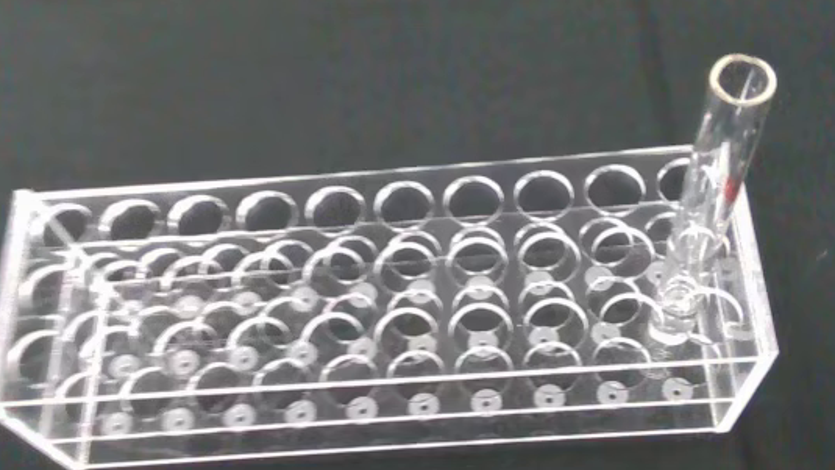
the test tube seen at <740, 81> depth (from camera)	252 millimetres.
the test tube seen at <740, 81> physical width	17 millimetres.
